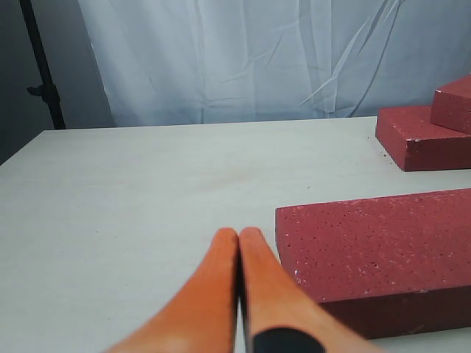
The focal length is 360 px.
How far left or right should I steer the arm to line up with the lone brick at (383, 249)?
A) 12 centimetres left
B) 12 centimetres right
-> B
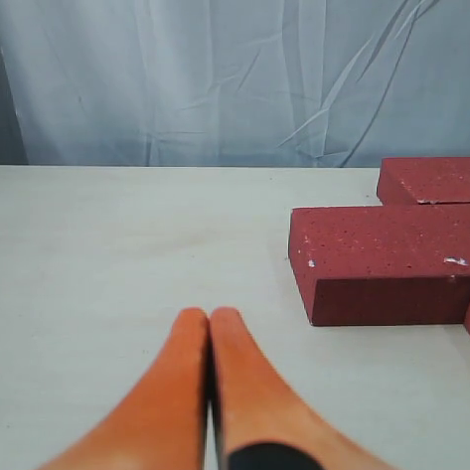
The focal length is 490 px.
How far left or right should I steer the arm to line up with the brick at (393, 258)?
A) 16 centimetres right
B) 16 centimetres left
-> A
